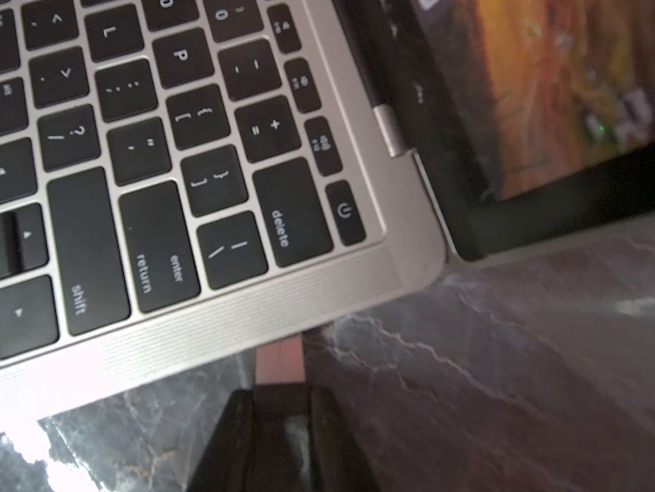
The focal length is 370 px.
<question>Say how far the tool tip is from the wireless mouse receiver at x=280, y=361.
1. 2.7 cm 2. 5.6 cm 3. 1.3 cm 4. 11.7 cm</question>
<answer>3</answer>
